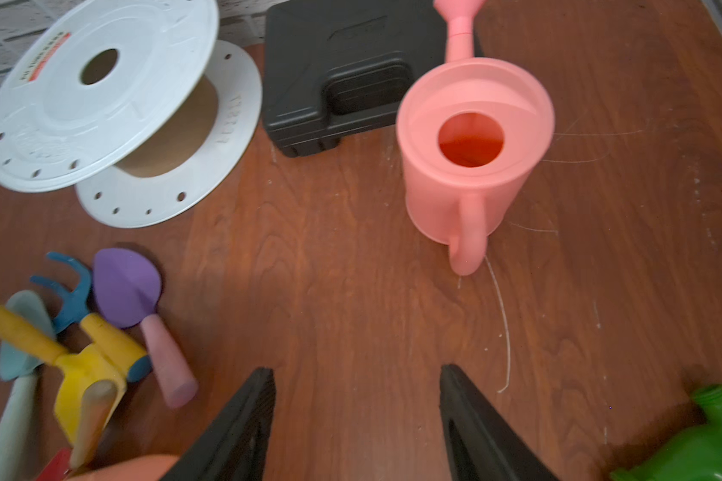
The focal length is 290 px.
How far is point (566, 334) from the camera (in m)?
0.23
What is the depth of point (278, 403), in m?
0.26
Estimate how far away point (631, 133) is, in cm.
27.6
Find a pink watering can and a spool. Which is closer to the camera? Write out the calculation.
Pink watering can: at (475, 114), depth: about 18.6 cm
Spool: at (124, 109), depth: about 29.9 cm
Comparison: 18.6 < 29.9
Closer: pink watering can
